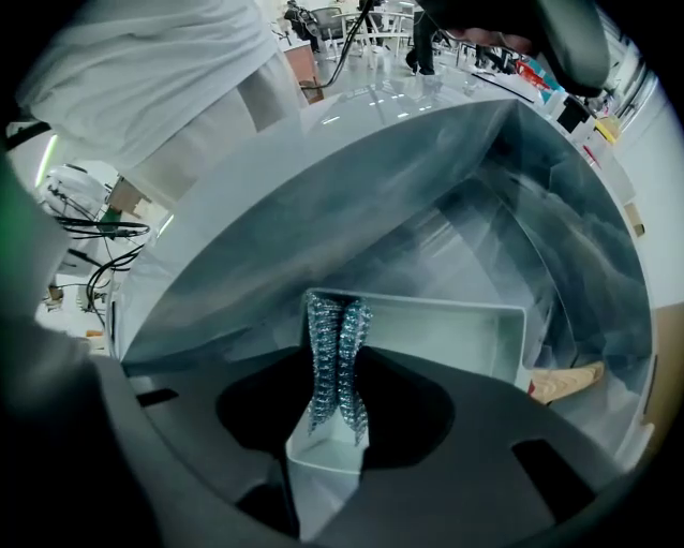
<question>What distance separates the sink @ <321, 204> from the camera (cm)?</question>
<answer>The camera is 6.9 cm from the sink @ <321, 204>.</answer>
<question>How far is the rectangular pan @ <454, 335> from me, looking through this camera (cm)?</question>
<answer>13.0 cm.</answer>
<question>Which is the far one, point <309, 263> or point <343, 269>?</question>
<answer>It would be point <343, 269>.</answer>
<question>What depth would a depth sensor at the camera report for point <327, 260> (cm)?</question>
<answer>Somewhere near 12.5 cm.</answer>
